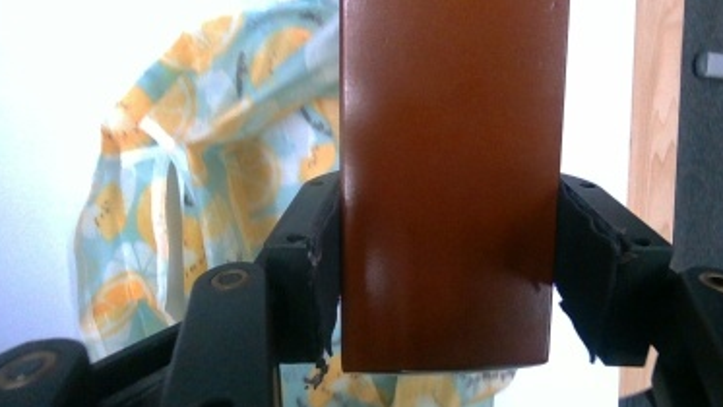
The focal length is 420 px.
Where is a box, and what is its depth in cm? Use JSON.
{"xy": [446, 148], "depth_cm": 8.8}
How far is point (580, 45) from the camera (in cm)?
32.7
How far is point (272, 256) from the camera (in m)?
0.069
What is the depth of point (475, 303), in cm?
9.1
